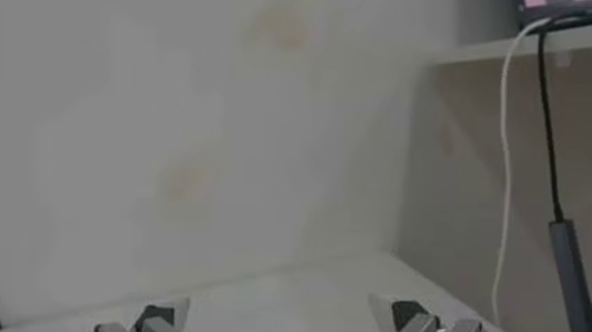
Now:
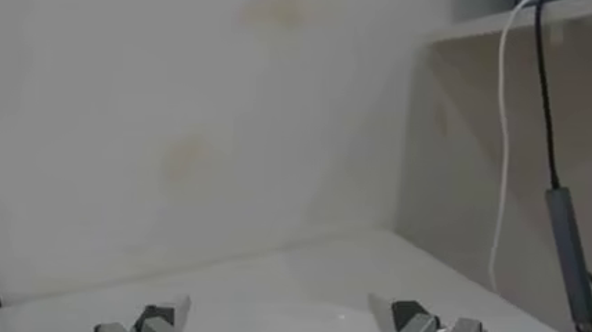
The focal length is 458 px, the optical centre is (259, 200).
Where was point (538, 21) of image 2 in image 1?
[541, 49]
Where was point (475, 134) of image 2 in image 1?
[479, 157]
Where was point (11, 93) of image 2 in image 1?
[13, 118]
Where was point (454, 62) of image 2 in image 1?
[458, 85]
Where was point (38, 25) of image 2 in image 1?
[40, 51]
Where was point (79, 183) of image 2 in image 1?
[80, 206]
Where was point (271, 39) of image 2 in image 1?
[273, 63]
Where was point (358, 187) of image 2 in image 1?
[361, 210]
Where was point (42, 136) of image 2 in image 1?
[43, 160]
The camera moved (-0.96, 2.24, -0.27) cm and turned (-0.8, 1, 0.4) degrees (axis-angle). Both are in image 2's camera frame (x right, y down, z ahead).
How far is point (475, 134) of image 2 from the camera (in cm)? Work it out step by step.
Same point in image 1: (479, 157)
Lens distortion: small
Without the rotation = (479, 157) rotated by (0.8, -1, -0.4) degrees = (469, 149)
Shift in y = 149 - 134 = 15 px
Pixels from centre = 149 - 200 = -51 px
Depth = (focal length * move down - pixels from centre * move ahead) / shift = (458 * 2.24 - (-51) * (-0.27)) / 15 = (1025.92 - 13.77) / 15 = 1012.15 / 15 = 67.5 cm
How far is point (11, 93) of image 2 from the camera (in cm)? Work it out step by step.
Same point in image 1: (13, 118)
Lens distortion: small
Without the rotation = (13, 118) rotated by (0.8, -1, -0.4) degrees = (1, 112)
Shift in y = 112 - 93 = 19 px
Pixels from centre = 112 - 200 = -88 px
Depth = (focal length * move down - pixels from centre * move ahead) / shift = (458 * 2.24 - (-88) * (-0.27)) / 19 = (1025.92 - 23.76) / 19 = 1002.16 / 19 = 52.7 cm
